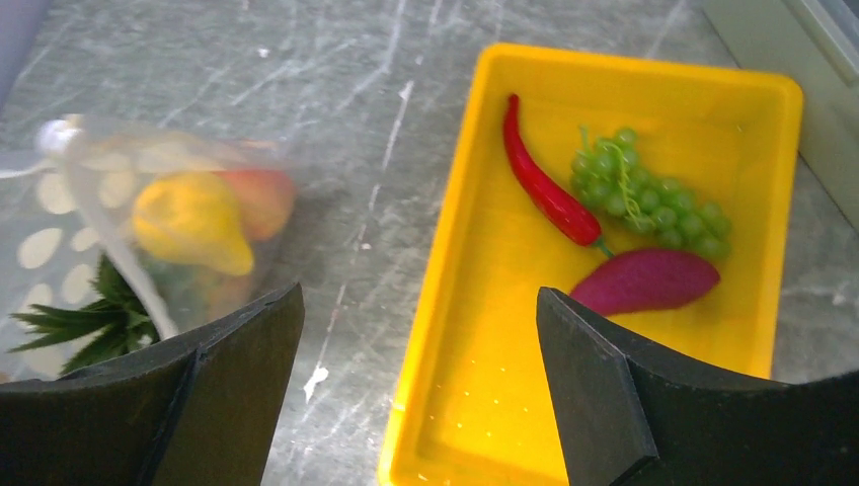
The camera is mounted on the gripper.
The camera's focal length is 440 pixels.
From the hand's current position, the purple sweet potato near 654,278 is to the right.
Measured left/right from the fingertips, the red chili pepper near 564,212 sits four inches to the right.
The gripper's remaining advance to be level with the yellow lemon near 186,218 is five inches.
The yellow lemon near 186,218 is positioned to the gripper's left.
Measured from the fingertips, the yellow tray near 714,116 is fourteen inches away.
